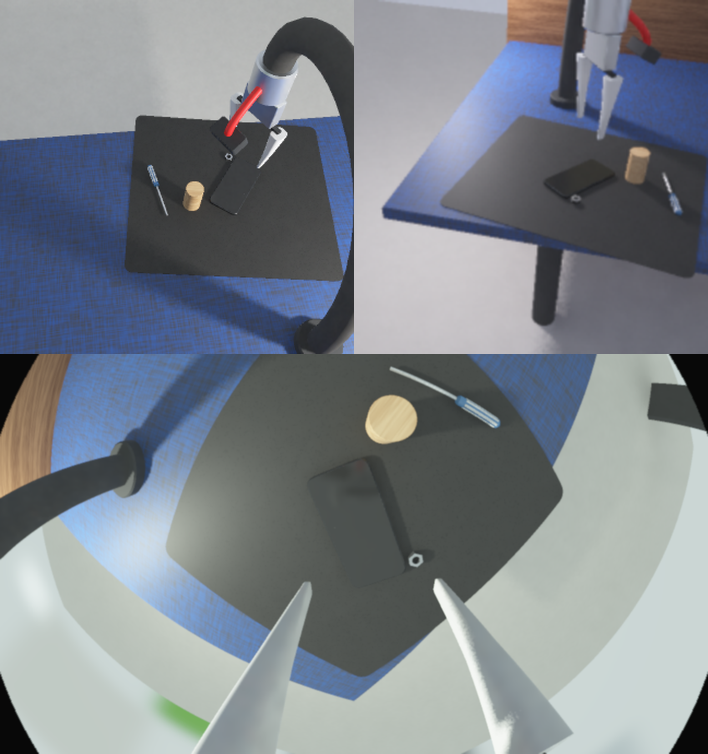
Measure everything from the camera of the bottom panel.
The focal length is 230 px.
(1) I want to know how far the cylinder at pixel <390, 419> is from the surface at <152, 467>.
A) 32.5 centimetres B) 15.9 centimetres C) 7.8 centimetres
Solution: A
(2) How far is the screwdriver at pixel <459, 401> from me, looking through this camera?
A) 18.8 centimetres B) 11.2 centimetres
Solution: A
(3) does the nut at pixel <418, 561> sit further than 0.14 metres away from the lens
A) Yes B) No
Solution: A
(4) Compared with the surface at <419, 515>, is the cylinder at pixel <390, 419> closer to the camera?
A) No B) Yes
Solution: B
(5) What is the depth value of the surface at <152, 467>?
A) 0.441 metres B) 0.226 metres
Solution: B
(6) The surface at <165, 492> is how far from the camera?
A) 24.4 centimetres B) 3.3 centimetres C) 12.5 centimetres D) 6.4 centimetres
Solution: A
